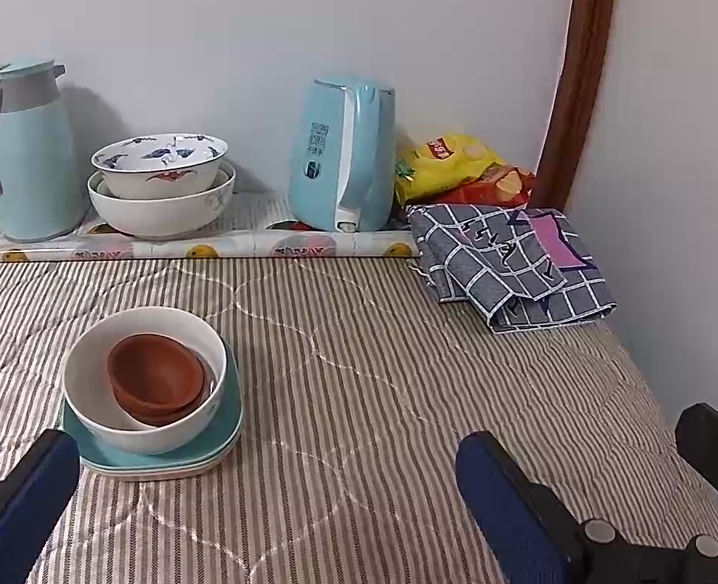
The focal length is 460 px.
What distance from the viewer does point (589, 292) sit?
22.32 inches

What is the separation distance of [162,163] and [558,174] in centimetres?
70.1

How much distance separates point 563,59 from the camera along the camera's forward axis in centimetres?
70.2

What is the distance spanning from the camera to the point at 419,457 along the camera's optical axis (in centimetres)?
36.7

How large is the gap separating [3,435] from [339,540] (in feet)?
0.96

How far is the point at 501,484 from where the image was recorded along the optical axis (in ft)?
0.30

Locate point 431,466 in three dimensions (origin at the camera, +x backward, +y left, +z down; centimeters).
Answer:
(-35.8, -6.5, 14.3)

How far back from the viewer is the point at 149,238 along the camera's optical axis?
51.1 cm

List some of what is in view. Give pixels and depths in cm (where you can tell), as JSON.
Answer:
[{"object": "larger white ceramic bowl", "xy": [144, 380], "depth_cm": 30.4}, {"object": "pale blue electric kettle", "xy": [343, 154], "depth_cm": 54.3}, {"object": "wide plain white bowl", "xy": [161, 210], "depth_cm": 47.3}, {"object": "pale blue thermos jug", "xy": [26, 151], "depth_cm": 42.9}, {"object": "blue-patterned white bowl", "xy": [159, 165]}, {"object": "striped quilted tablecloth", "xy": [349, 457], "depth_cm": 35.3}]

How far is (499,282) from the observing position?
48.9 centimetres

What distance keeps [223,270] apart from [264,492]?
0.941ft

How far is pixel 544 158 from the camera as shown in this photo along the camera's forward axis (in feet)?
2.64

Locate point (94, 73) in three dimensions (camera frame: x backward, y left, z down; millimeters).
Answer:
(-517, 363, -324)

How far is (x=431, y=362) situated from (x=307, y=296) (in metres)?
0.16

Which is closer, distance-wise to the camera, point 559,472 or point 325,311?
point 559,472

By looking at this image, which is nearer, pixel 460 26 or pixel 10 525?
pixel 10 525

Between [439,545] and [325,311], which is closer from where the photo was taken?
[439,545]

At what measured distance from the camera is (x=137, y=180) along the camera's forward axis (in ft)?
1.53
